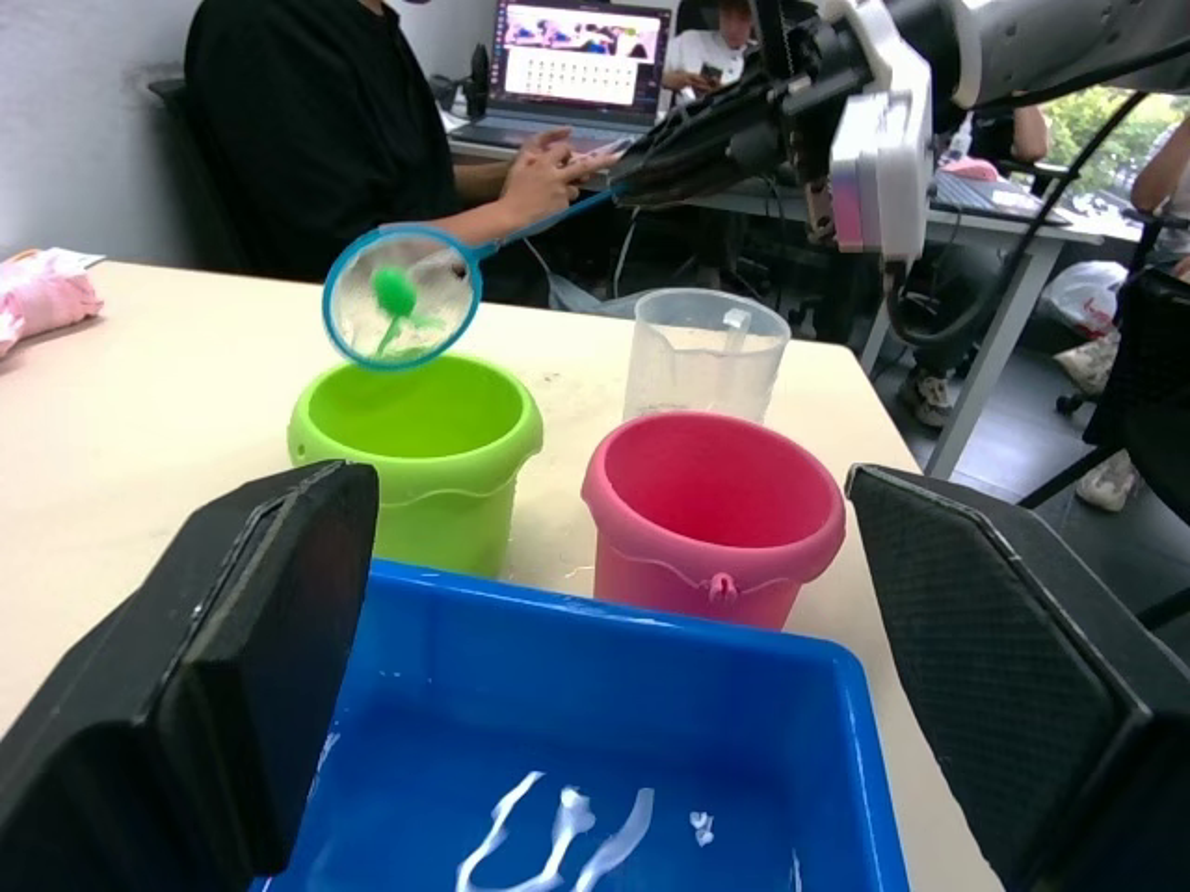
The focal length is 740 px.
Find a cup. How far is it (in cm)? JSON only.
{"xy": [406, 432], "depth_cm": 36.4}
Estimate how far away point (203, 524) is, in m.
0.071
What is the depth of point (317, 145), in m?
0.849
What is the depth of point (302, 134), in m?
0.841
